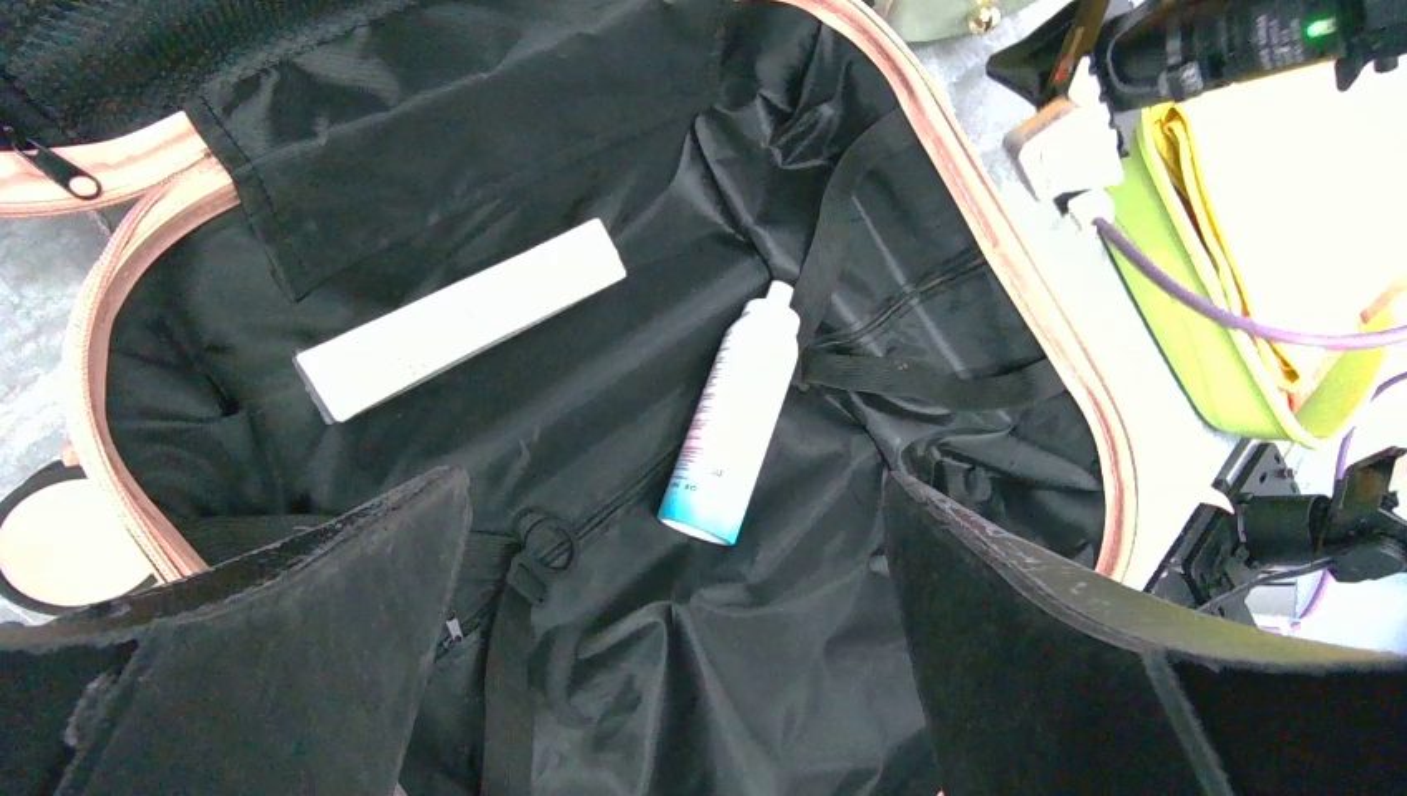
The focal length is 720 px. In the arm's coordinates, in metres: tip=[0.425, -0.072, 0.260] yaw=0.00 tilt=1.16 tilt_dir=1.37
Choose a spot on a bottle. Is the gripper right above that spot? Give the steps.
Bottle: pixel (749, 380)
Where the gripper would land: (493, 532)
Gap right in the picture ≈ 0.129 m
Gap up in the picture ≈ 0.086 m
Picture right, in the arm's axes = (cos(yaw), sin(yaw)) = (cos(0.00), sin(0.00)) = (1.000, 0.000)
Picture up, in the arm's axes = (-sin(yaw), cos(yaw)) = (0.000, 1.000)
Move = gap right × picture right + gap up × picture up = 0.129 × (1.000, 0.000) + 0.086 × (0.000, 1.000) = (0.129, 0.086) m
Target = tip + move = (0.425, -0.072) + (0.129, 0.086) = (0.554, 0.014) m
Length of the move = √(0.129² + 0.086²) = 0.155 m
Lined up (within 0.02 m)? 0.155 ≥ 0.02, so no
